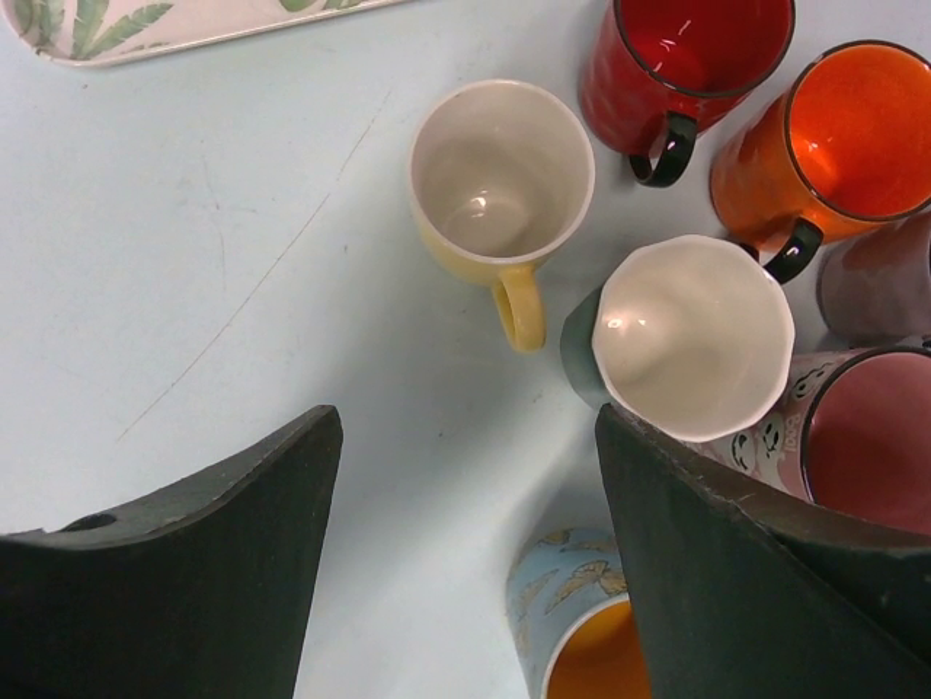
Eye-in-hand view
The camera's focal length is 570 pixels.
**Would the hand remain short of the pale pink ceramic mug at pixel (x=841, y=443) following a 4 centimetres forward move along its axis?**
Yes.

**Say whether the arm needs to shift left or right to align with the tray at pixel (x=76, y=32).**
left

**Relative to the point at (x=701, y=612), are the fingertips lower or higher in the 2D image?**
Higher.

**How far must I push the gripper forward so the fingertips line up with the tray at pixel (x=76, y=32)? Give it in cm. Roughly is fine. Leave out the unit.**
28

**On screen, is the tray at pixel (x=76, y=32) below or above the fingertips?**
Above.

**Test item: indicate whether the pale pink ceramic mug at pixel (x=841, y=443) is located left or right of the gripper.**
right

